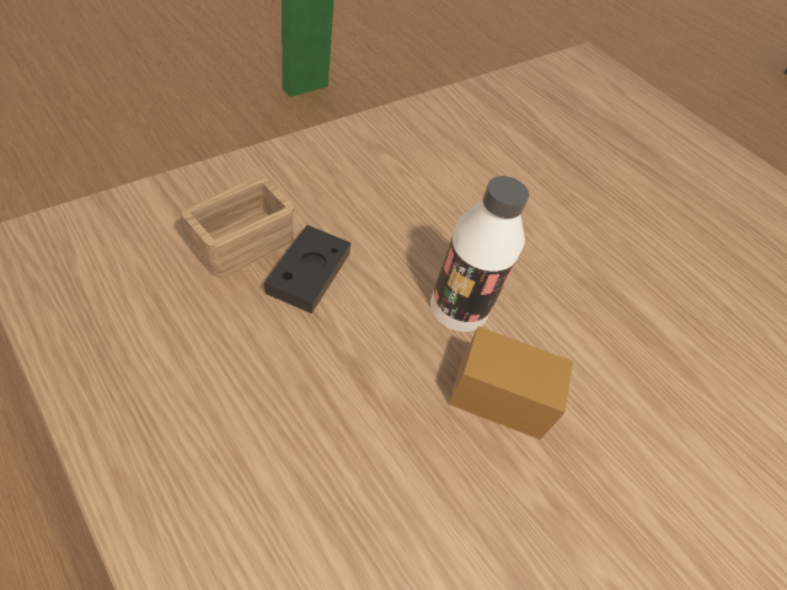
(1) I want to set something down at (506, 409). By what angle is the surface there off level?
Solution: 90 deg
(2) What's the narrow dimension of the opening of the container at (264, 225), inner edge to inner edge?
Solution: 3.8 centimeters
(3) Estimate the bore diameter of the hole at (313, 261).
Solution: 2.2 centimeters
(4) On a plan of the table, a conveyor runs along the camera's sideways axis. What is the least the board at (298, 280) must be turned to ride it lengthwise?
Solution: 68 deg
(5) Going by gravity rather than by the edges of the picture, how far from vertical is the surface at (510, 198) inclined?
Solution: 88 deg
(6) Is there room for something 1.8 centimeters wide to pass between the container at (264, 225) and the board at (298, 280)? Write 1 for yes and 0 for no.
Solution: 0
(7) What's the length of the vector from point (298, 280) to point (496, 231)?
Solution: 17.3 centimeters
